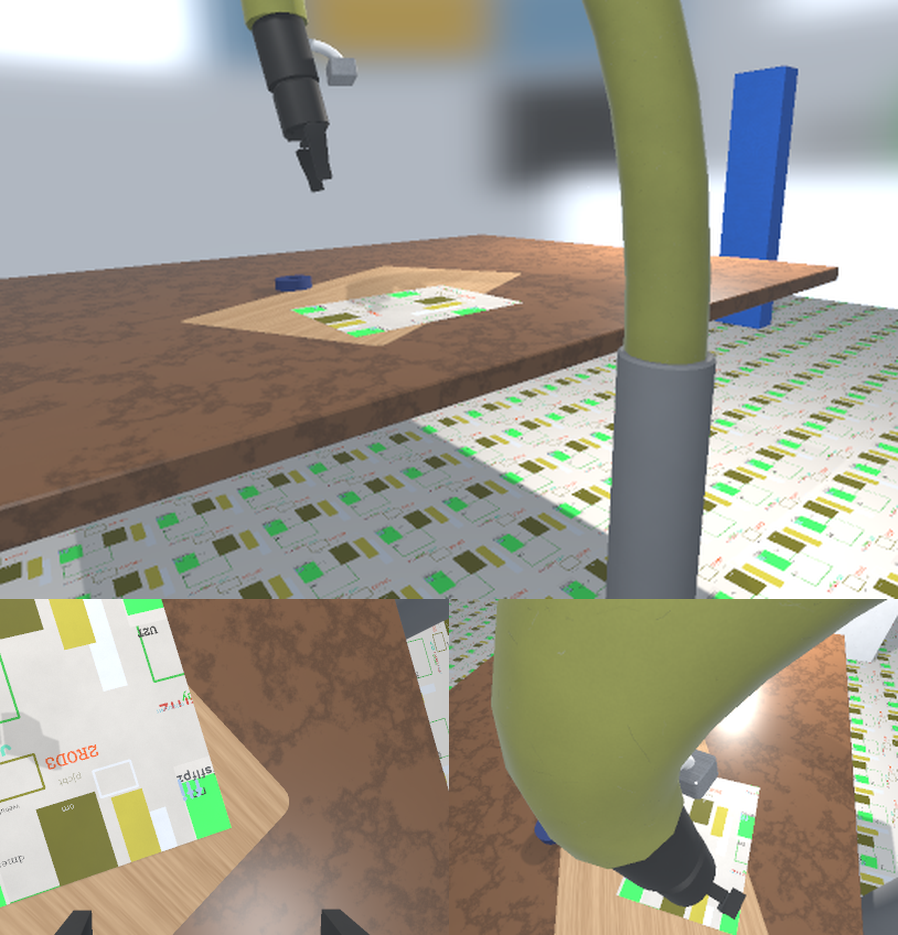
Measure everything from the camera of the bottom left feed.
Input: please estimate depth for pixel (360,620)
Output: 38 centimetres
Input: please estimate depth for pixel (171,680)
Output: 33 centimetres
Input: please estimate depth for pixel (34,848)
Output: 29 centimetres
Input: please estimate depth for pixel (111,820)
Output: 30 centimetres
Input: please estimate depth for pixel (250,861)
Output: 33 centimetres
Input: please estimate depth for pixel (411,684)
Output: 39 centimetres
